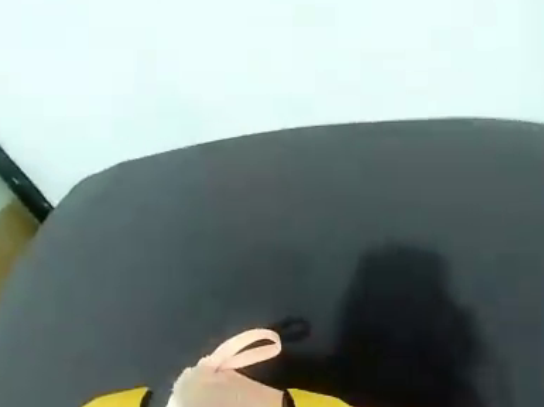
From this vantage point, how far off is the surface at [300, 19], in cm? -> Approx. 31.7 cm.
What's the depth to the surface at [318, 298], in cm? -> Approx. 20.1 cm.
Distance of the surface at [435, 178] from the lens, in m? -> Approx. 0.256 m.
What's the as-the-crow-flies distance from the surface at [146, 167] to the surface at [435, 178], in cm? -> Approx. 41.1 cm.
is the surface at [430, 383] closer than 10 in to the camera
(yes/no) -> Yes.
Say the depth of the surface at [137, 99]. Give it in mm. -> Approx. 427 mm.
